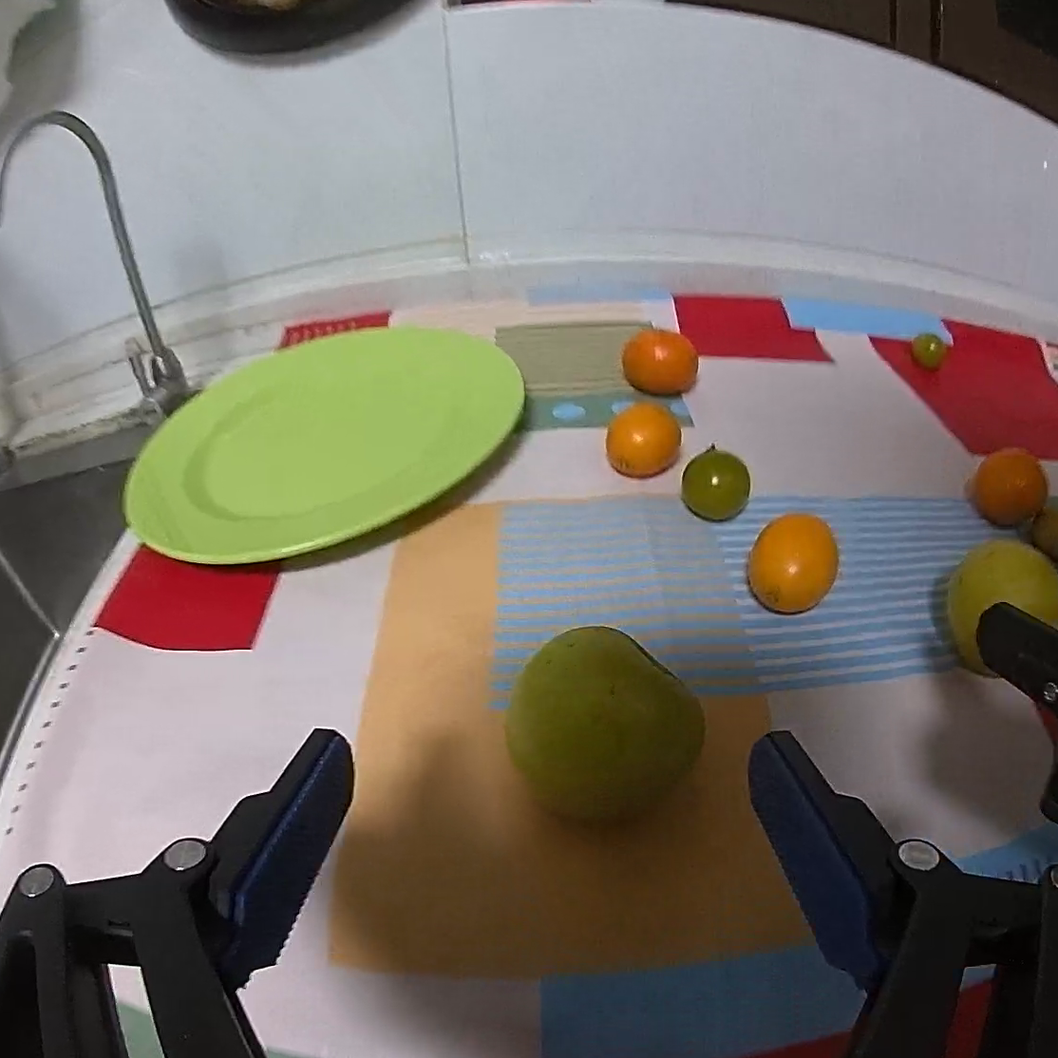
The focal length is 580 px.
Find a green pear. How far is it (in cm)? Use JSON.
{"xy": [601, 722], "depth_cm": 12.7}
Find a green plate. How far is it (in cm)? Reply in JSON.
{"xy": [273, 450], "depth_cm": 28.1}
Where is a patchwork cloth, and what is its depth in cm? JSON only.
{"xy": [606, 1026], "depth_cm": 11.0}
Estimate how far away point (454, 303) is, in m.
0.394
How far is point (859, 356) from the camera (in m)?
0.351
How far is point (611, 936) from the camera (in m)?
0.127
